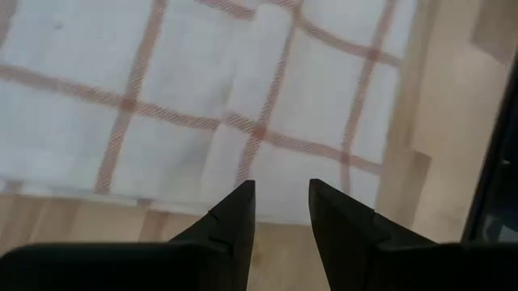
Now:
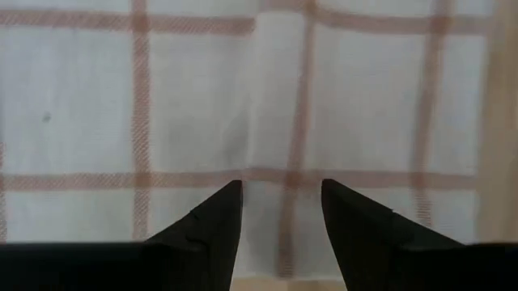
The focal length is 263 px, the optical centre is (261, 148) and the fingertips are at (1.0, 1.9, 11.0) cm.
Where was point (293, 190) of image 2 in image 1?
[257, 141]
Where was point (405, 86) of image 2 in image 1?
[345, 89]
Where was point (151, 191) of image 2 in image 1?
[134, 116]
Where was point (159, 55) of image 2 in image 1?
[175, 10]
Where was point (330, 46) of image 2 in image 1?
[304, 47]
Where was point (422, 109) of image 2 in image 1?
[354, 109]
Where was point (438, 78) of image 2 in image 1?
[368, 90]
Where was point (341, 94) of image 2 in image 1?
[303, 84]
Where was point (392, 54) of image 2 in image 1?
[341, 65]
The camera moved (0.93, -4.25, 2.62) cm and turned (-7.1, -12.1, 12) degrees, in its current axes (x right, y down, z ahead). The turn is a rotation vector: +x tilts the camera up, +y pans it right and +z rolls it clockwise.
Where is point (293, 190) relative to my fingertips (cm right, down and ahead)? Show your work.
Match in image 1: (257, 141)
Lens distortion: small
With the camera's turn undone = (257, 141) rotated by (7.1, 12.1, -12) degrees = (308, 103)
Disparity in y = 103 - 190 = -87 px
Pixels from centre = 103 - 148 = -45 px
Depth = (focal length * move down - pixels from centre * move ahead) / disparity = (263 * (-4.25) - (-45) * 2.62) / (-87) = (-1117.75 - (-117.9)) / (-87) = -999.85 / (-87) = 11.5 cm
Right of the camera = (x - centre x) * depth / focal length = (293 - 261) * 11.5 / 263 = 1.4 cm
Down from the camera = (y - centre y) * depth / focal length = (190 - 148) * 11.5 / 263 = 1.8 cm
Offset = (right, down, depth) - fingertips = (1.4, 1.8, 11.5) - (1.0, 1.9, 11.0) = (0.4, -0.1, 0.5) cm
Would closing now pinch that exact spot? maybe
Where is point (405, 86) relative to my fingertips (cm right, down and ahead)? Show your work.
Match in image 1: (345, 89)
Lens distortion: small
With the camera's turn undone = (345, 89) rotated by (7.1, 12.1, -12) degrees = (396, 21)
Disparity in y = 21 - 86 = -65 px
Pixels from centre = 21 - 148 = -127 px
Depth = (focal length * move down - pixels from centre * move ahead) / disparity = (263 * (-4.25) - (-127) * 2.62) / (-65) = (-1117.75 - (-332.74)) / (-65) = -785.01 / (-65) = 12.1 cm
Right of the camera = (x - centre x) * depth / focal length = (405 - 261) * 12.1 / 263 = 6.6 cm
Down from the camera = (y - centre y) * depth / focal length = (86 - 148) * 12.1 / 263 = -2.9 cm
Offset = (right, down, depth) - fingertips = (6.6, -2.9, 12.1) - (1.0, 1.9, 11.0) = (5.6, -4.8, 1.1) cm
Would closing now pinch that exact spot? no
